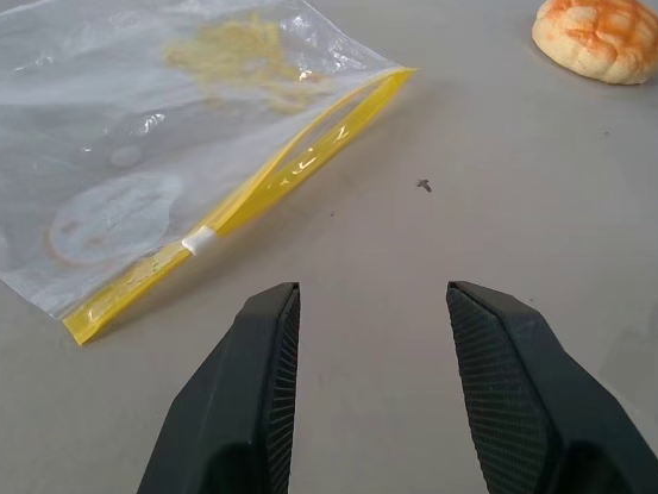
Operator: Does this frame include the bag? Return a boolean.
Robot: true
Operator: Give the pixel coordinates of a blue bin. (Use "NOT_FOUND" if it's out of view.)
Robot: NOT_FOUND
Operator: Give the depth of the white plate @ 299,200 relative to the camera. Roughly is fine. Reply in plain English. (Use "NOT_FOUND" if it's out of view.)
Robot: NOT_FOUND
